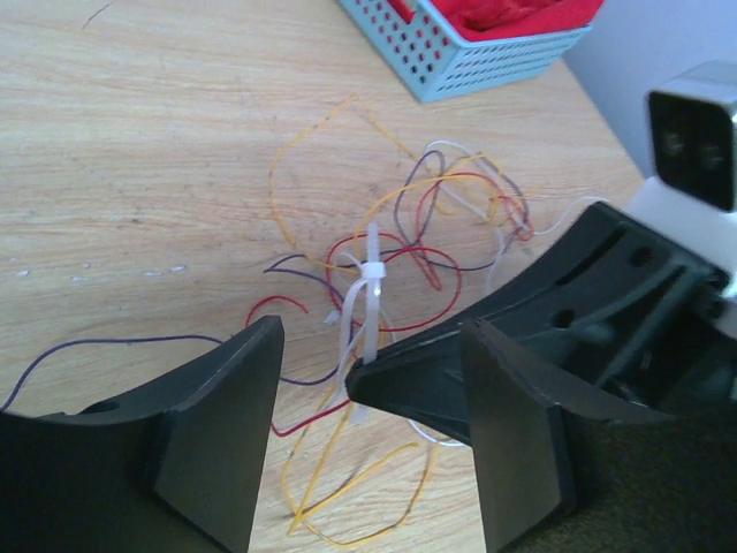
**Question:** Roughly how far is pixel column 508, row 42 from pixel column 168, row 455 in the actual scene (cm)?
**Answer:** 49.6 cm

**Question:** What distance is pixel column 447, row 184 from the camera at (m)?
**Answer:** 0.436 m

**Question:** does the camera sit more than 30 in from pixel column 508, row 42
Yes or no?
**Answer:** no

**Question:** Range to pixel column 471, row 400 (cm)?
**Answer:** 12.9 cm

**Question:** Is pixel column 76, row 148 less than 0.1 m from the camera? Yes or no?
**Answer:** no

